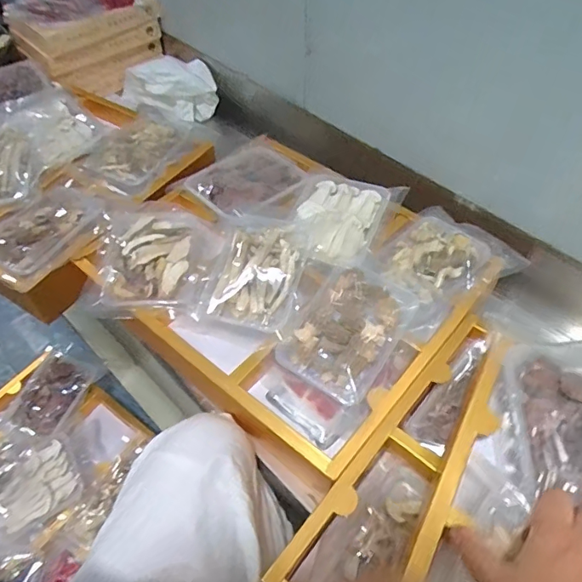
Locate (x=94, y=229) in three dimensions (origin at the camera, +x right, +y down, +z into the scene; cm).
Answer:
(-27.3, -8.5, 67.5)

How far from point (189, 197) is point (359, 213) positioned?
0.26m

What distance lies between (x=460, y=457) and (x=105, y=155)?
664 mm

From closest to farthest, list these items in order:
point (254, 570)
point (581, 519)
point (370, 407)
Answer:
point (581, 519) < point (254, 570) < point (370, 407)

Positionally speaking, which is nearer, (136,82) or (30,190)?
(30,190)

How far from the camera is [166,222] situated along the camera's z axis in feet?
2.21

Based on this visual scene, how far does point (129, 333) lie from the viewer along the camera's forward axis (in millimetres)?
959

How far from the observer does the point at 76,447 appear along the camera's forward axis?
0.82 metres

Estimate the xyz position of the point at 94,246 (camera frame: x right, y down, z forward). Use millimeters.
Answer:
(-269, -61, 669)

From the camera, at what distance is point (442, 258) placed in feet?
2.09

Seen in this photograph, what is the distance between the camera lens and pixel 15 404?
0.91m

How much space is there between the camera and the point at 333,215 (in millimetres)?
673

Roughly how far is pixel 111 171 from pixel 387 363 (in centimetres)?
50.8

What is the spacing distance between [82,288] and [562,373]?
54.8cm

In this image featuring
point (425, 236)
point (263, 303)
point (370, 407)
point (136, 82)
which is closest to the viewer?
point (370, 407)

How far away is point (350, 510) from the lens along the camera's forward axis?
0.47 meters

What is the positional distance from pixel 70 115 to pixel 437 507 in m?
0.77

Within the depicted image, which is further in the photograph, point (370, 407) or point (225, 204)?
point (225, 204)

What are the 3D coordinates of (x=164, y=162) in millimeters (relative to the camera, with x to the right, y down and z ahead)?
(-200, -203, 772)

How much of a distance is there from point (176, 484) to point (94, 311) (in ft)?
0.79

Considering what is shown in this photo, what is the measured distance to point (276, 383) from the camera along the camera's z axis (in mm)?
577

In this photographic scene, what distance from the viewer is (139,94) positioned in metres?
1.00

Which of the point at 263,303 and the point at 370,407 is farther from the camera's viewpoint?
the point at 263,303
